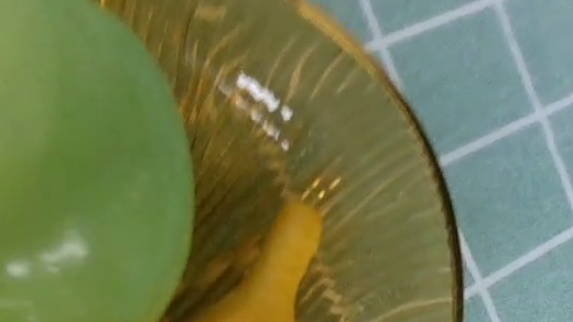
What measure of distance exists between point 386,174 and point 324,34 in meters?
0.04

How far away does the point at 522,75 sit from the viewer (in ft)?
1.05

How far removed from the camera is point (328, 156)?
0.26 m

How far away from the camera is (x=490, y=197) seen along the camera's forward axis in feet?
1.00

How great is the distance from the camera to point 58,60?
17.3cm

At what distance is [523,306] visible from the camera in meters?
0.30

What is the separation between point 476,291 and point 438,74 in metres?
0.07

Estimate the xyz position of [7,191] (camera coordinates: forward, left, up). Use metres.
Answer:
(0.163, 0.044, -0.005)

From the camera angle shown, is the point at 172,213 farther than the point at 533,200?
No

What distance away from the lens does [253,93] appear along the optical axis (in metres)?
0.26

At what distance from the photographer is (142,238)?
7.05 inches

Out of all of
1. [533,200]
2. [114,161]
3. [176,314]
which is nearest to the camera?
[114,161]

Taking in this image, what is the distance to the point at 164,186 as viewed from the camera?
182mm

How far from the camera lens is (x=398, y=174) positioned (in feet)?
0.83

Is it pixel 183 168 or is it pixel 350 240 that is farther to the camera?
pixel 350 240

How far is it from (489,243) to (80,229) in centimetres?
16.4

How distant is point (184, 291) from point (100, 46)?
84 millimetres

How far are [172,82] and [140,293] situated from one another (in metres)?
0.08

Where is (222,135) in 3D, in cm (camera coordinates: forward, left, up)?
(25.9, 1.6, 0.6)

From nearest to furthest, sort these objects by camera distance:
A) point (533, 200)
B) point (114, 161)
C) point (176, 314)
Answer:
point (114, 161)
point (176, 314)
point (533, 200)

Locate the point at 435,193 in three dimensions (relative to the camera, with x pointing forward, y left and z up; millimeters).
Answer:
(252, -38, -8)

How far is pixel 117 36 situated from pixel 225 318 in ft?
0.25

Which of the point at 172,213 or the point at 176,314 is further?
the point at 176,314
